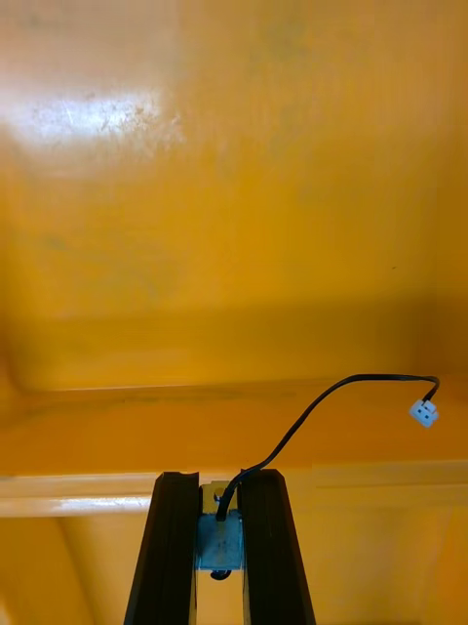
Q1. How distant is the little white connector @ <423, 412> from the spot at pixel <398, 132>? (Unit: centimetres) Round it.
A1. 15 centimetres.

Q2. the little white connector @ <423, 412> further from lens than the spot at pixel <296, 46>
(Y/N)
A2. Y.

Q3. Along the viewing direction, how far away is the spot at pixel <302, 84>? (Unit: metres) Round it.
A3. 0.18 metres.

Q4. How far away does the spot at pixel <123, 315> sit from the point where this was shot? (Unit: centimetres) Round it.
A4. 23 centimetres.

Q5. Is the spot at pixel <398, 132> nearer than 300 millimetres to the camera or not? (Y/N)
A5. Y.

